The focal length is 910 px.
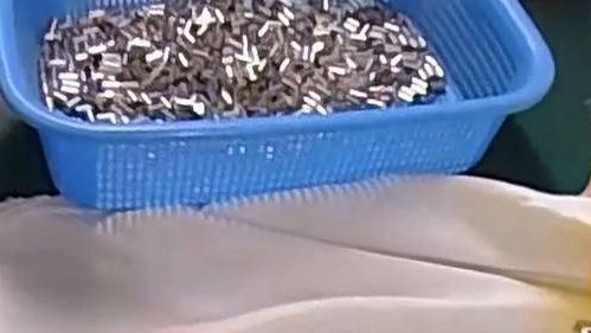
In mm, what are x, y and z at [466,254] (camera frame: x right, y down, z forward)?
(85, 44, 455)

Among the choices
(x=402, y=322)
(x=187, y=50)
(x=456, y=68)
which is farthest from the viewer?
(x=456, y=68)

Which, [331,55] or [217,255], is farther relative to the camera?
[331,55]

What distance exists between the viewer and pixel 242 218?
0.458 m

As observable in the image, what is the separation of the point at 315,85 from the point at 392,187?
0.103m

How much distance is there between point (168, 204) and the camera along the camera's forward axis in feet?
1.502

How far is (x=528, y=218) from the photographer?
1.464 ft

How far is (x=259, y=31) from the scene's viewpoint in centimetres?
56.0

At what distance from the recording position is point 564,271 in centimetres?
45.5

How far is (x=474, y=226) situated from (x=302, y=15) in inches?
7.65

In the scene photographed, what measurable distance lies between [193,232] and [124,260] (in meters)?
0.037

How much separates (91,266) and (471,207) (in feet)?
0.621

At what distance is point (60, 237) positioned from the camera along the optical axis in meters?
0.450

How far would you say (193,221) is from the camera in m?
0.452

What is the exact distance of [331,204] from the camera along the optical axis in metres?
0.454

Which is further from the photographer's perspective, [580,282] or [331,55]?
[331,55]

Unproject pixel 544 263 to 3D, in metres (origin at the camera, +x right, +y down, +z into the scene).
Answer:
(0.124, 0.048, 0.454)

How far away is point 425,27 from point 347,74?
0.082m

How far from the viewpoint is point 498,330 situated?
17.47 inches

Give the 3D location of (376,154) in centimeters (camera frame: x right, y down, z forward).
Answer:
(4.0, -0.6, 45.3)

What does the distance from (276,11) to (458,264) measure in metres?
0.208

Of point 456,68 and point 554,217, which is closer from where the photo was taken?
point 554,217

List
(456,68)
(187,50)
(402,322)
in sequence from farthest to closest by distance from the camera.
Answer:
(456,68) > (187,50) > (402,322)
